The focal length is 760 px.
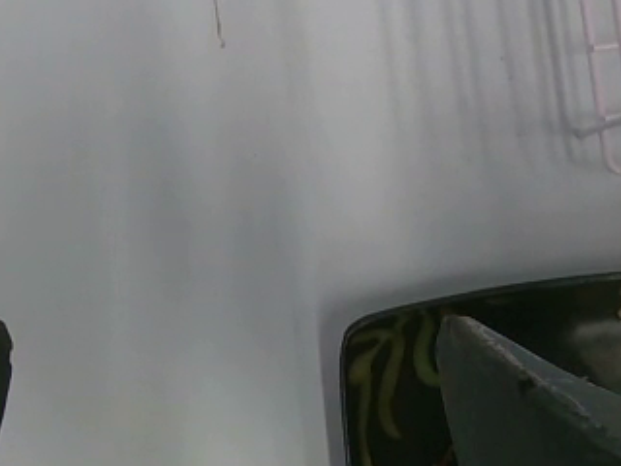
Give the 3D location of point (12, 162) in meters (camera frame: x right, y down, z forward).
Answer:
(-0.123, -0.029, 0.302)

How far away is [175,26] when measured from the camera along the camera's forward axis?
31.5 cm

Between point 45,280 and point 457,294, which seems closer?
point 45,280

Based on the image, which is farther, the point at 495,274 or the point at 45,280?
the point at 495,274

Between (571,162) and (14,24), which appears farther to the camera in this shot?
(571,162)

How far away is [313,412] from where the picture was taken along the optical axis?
0.318 meters

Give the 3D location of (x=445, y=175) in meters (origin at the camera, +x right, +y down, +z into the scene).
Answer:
(0.056, -0.024, 0.330)

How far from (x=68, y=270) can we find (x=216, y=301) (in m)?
0.062

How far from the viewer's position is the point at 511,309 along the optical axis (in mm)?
310

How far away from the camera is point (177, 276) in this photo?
0.311 m

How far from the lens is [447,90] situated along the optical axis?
0.331 m

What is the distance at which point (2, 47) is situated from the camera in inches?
11.94

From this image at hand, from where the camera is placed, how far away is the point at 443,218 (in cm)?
32.9

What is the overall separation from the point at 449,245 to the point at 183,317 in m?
0.116

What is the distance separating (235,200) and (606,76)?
0.555ft

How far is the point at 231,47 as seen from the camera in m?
0.318

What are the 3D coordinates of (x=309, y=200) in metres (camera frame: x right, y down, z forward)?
(-0.001, -0.013, 0.321)

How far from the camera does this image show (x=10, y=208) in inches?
11.88

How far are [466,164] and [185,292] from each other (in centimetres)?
13.1

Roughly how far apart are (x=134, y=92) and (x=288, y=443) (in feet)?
0.524

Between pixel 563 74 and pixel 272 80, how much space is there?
0.413ft
